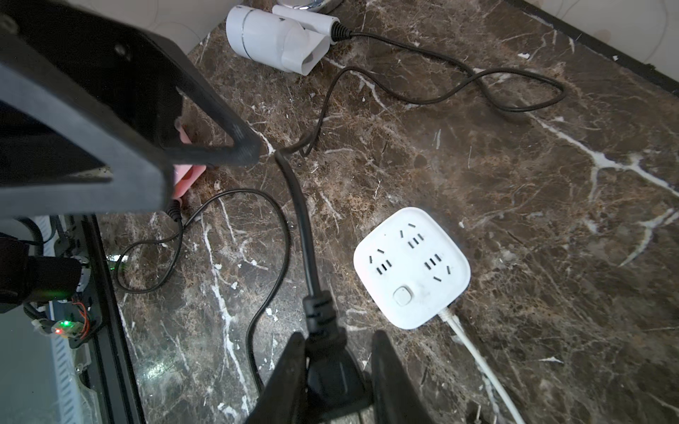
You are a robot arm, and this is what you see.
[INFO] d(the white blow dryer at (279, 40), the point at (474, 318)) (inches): 15.9
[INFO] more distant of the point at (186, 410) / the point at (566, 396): point at (186, 410)
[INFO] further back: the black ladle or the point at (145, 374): No black ladle in view
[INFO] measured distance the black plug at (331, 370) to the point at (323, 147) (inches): 11.7
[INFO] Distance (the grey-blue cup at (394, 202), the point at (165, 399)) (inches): No grey-blue cup in this image
